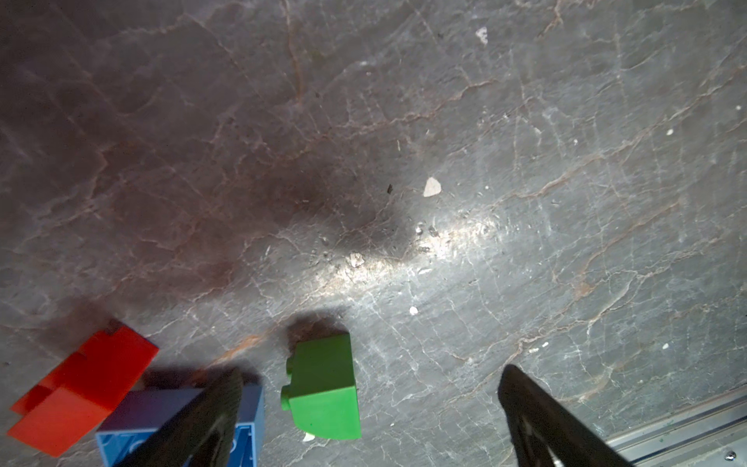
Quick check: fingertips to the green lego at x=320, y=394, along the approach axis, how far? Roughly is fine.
1cm
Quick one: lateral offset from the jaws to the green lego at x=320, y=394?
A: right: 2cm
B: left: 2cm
B
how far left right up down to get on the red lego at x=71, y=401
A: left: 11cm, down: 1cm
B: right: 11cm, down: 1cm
A
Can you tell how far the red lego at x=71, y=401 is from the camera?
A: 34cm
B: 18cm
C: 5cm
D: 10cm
D
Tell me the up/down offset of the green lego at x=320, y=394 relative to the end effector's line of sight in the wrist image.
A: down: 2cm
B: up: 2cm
A
